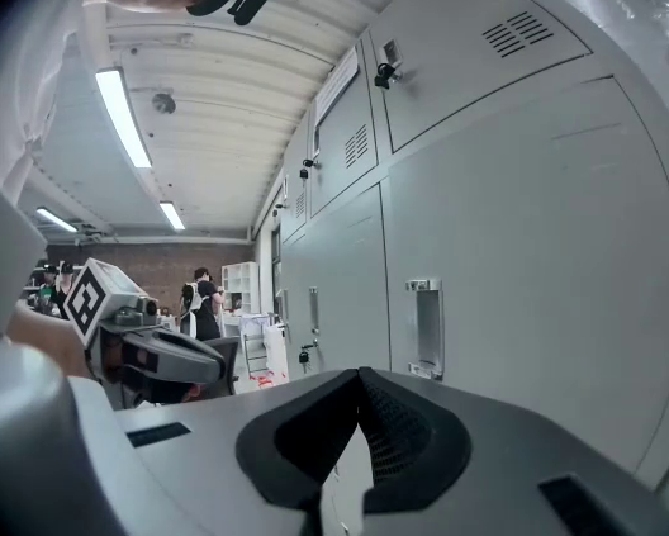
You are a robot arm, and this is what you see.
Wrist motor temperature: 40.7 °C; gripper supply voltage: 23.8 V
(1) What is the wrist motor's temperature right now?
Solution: 40.7 °C
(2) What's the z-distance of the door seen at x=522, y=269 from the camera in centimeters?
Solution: About 10.8 centimetres.
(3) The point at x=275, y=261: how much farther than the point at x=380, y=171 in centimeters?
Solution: About 336.7 centimetres.
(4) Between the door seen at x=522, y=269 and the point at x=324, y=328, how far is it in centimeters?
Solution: About 36.1 centimetres.
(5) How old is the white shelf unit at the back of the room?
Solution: I can't tell the shelf unit's age from this photo.
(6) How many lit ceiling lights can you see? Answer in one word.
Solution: Three
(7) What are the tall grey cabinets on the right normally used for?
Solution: Storing things securely
